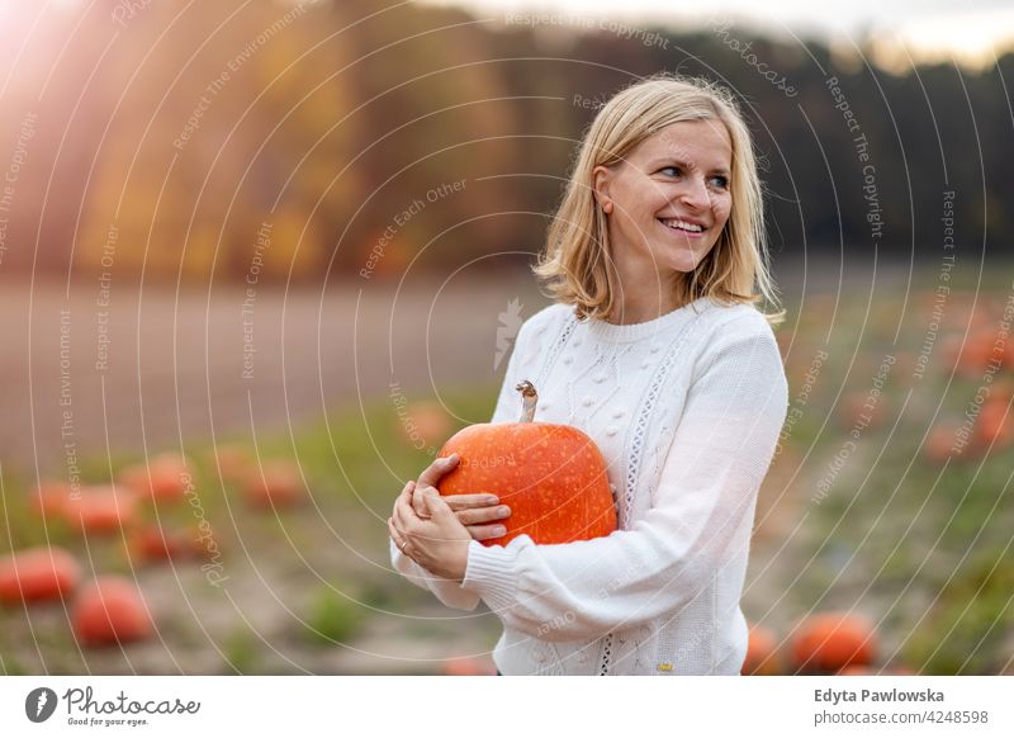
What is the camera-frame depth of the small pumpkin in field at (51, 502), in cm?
431.6
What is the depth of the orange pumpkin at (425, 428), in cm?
554.1
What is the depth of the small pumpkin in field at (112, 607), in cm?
370.9
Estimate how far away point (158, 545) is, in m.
4.293
